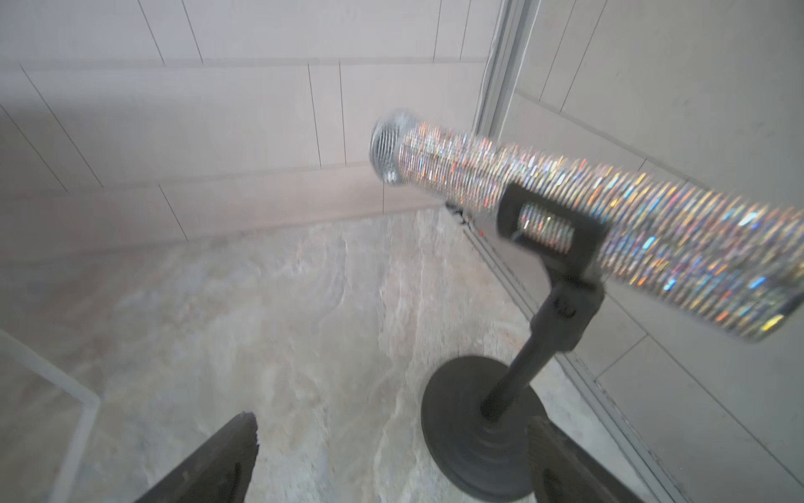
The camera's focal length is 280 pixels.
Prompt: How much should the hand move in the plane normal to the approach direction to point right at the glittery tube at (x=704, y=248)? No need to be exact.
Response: It's 10 cm right and 5 cm up in the gripper's frame.

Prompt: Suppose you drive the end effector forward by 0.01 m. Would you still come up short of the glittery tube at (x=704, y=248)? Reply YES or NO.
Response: YES

